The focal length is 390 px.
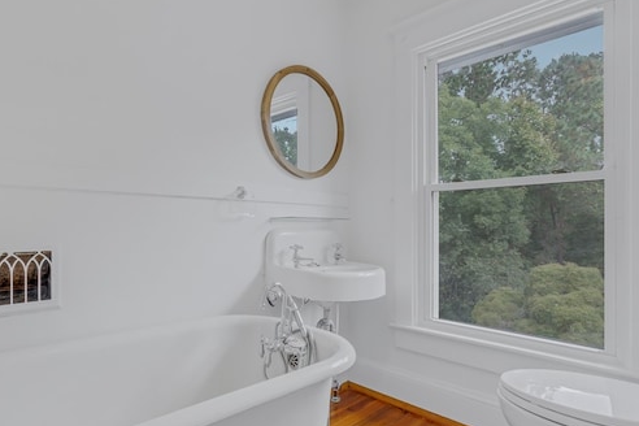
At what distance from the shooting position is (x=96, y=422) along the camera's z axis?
1.25 meters

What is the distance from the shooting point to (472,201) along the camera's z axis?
207cm

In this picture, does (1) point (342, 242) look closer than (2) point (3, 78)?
No

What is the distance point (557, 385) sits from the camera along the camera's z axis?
3.93 feet

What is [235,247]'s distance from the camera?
1.91m

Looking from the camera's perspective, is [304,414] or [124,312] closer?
[304,414]

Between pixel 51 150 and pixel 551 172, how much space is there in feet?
6.78

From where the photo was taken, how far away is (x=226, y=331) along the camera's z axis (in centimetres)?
163

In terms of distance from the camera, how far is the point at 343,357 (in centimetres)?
119

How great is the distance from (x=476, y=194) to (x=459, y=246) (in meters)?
0.29

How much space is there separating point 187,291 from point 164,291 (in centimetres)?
11

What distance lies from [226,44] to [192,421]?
5.61 ft

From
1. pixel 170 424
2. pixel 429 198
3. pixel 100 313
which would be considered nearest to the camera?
pixel 170 424

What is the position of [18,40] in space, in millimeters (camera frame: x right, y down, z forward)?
(-1034, -590, 1297)

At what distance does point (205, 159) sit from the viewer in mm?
1808

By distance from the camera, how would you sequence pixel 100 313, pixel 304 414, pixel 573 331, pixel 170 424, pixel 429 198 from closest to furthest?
pixel 170 424 < pixel 304 414 < pixel 100 313 < pixel 573 331 < pixel 429 198

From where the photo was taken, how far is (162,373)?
144 centimetres

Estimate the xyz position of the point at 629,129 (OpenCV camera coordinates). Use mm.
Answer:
(1191, -320, 1594)

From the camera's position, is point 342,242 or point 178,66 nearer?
point 178,66

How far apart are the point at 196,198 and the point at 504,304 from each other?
1.57 m

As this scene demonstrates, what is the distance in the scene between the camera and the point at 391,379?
2212 mm

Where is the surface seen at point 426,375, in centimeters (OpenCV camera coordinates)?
(57, 88, 209)

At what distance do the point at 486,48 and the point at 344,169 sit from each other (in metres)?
0.99
